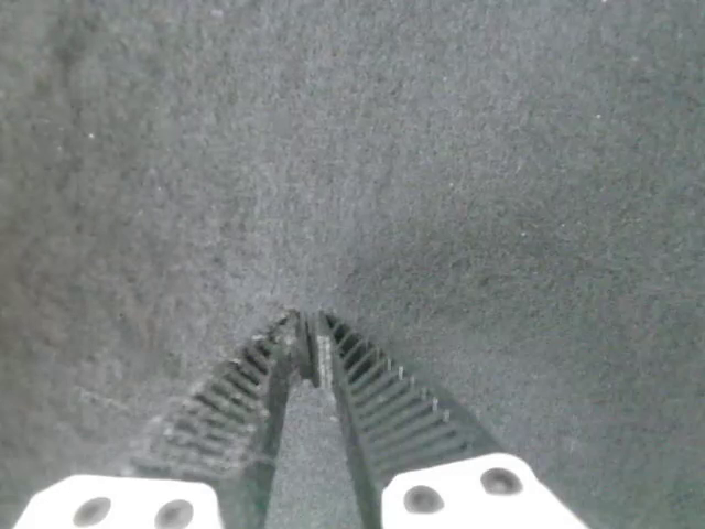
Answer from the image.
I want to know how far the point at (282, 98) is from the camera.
5.0 inches
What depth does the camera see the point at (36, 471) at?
5.7 inches
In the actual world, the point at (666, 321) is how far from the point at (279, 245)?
4.3 inches
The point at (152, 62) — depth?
4.9 inches
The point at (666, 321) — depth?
5.5 inches
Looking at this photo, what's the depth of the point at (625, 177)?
5.2 inches
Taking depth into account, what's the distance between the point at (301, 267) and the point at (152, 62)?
2.5 inches
